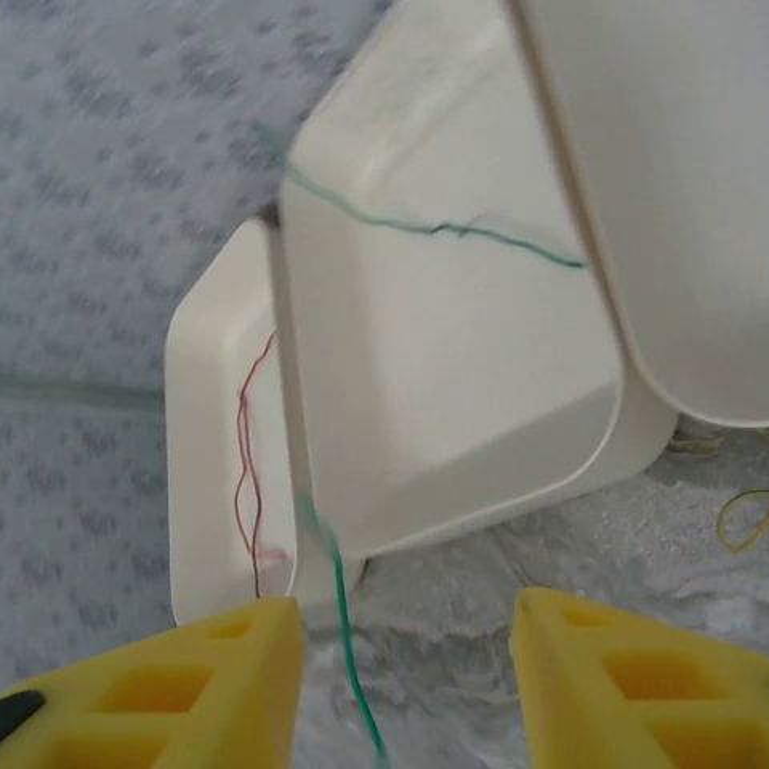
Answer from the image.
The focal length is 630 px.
1. Is the gripper going to be short of the white tray located at column 734, row 127 even after moving 20 cm in the direction it points?
Yes
2. Left or right of the claw is the white tray located at column 734, row 127? Answer in a sentence.
The side of the gripper that the white tray located at column 734, row 127 is on is the right.
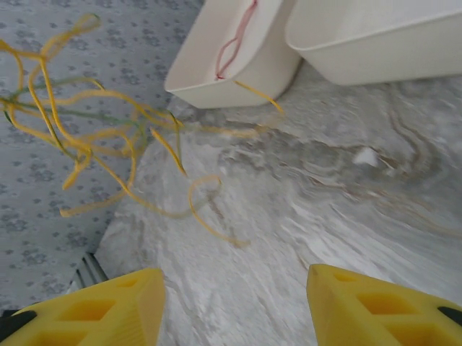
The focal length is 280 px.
3. Is the gripper going to be short of the white tray located at column 356, row 41 even after moving 40 cm in the direction it points?
No
4. Left or right of the claw is the white tray located at column 356, row 41? Answer in a sentence.
The side of the gripper that the white tray located at column 356, row 41 is on is the right.
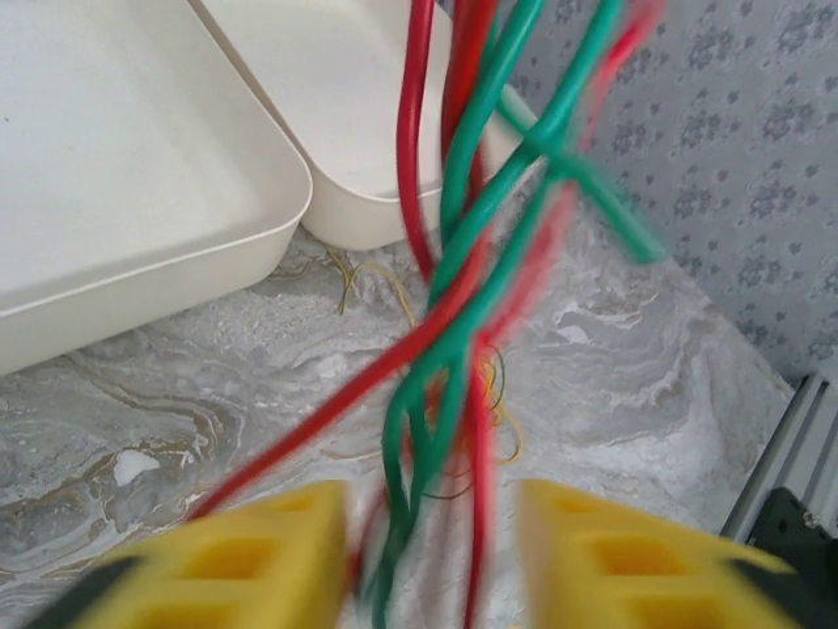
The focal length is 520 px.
5. Is the gripper going to be short of the white tray located at column 155, row 193 even after moving 40 cm in the direction it points?
No
6. Left or right of the claw is the white tray located at column 155, row 193? Answer in a sentence.
The side of the gripper that the white tray located at column 155, row 193 is on is the left.
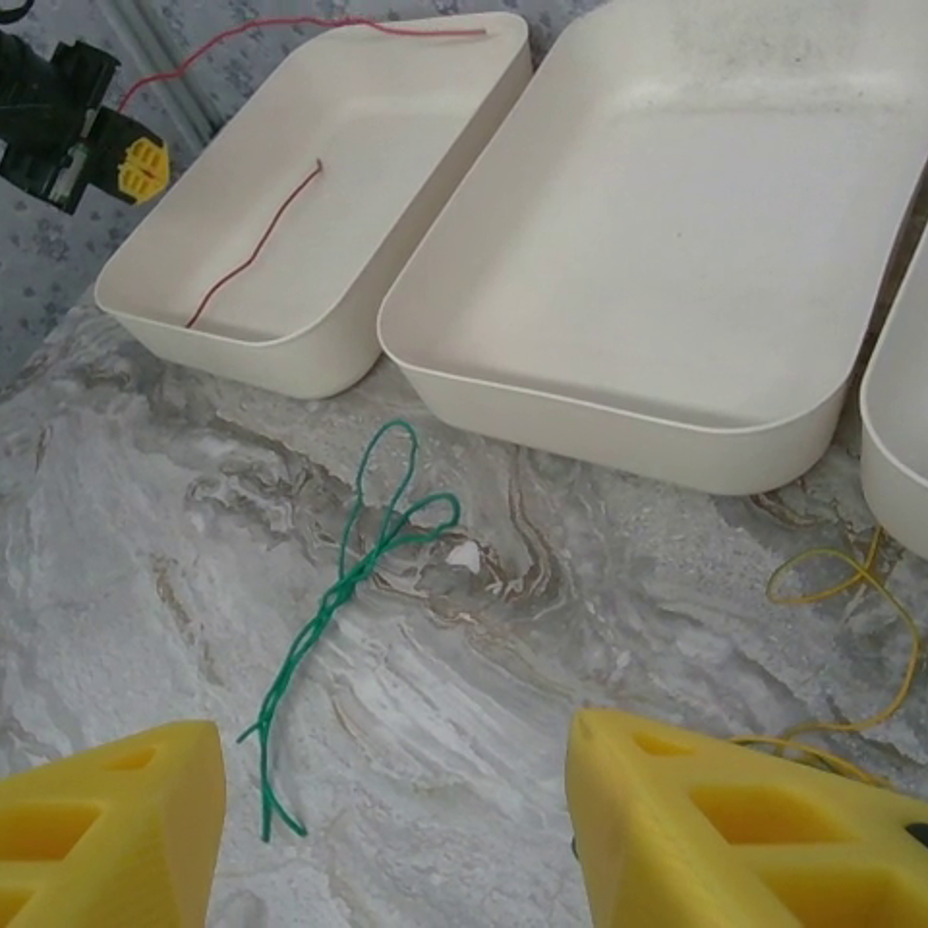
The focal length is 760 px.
7. Is the gripper going to be short of the white tray located at column 638, row 290 even after moving 30 cm in the direction it points?
Yes
8. Left or right of the claw is the white tray located at column 638, row 290? Answer in a sentence.
The side of the gripper that the white tray located at column 638, row 290 is on is the right.
